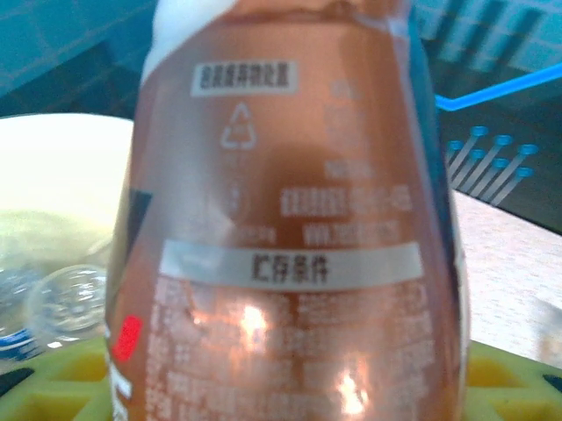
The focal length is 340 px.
(1) please estimate depth for the point at (77, 360)
Measure in centimetres.
Solution: 6.7 cm
(2) What depth does the camera see the point at (526, 122) at (centimetres)?
Solution: 48.6 cm
(3) Can you tell how far the point at (51, 138) is from the camera (centimetres)?
Solution: 24.3 cm
(4) Along the viewing direction, how far away is the point at (152, 31) (centimetres)?
Solution: 33.6 cm
(5) What depth does the camera see the point at (385, 394) at (centimetres)?
Solution: 4.8 cm
(6) How far apart are the point at (526, 122) and the point at (77, 360) in real space, point to point (centimetres)?
Solution: 59.5 cm
(7) How far are the point at (76, 97) and the point at (385, 394) from each other (centimetres)?
Solution: 33.8 cm
